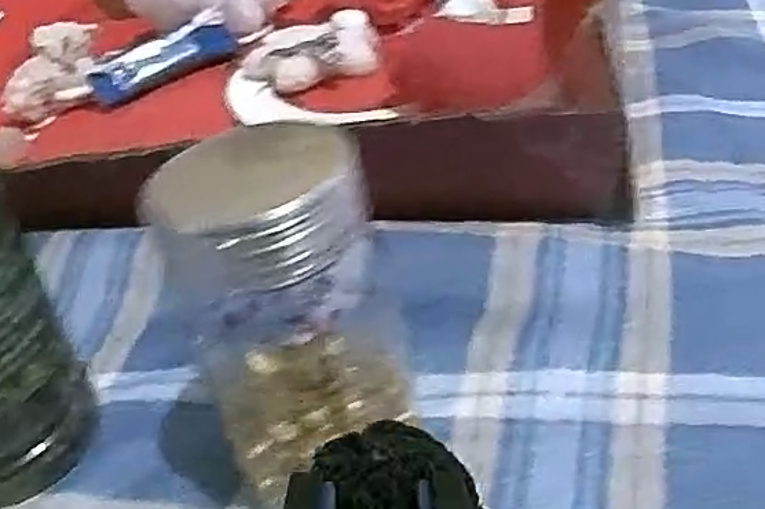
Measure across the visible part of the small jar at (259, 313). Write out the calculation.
Physical size: about 3.6 cm
Opposite edges: (195, 338), (375, 271)
Size in pixels = sqrt((375 - 195)^2 + (338 - 271)^2) = 192 px
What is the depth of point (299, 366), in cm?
15.4
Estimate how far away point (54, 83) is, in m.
0.391
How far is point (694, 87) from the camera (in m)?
0.303
